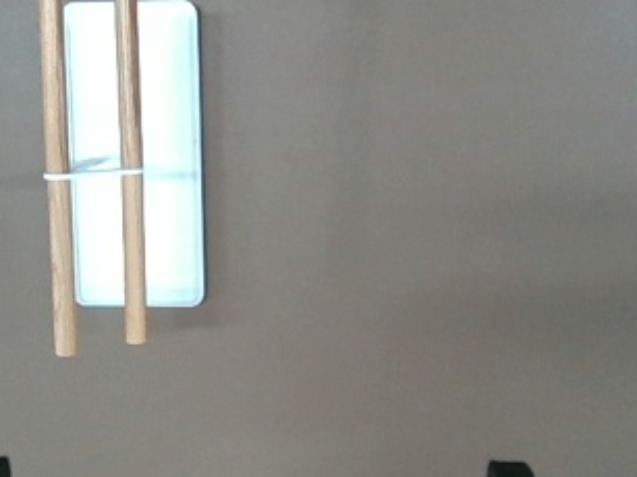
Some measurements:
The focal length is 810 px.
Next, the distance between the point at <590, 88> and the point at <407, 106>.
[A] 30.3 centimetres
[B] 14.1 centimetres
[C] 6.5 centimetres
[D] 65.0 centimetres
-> [B]
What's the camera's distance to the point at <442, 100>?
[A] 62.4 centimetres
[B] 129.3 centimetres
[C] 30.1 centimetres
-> [A]
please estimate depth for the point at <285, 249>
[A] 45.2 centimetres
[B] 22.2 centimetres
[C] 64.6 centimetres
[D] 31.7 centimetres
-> [C]
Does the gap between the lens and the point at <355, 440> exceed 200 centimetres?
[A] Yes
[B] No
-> [B]
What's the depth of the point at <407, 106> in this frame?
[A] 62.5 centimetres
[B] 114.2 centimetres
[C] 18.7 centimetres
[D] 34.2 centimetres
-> [A]
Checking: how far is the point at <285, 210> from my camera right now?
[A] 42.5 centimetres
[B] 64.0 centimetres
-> [B]
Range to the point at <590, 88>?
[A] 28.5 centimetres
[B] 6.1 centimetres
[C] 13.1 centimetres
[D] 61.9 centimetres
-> [D]
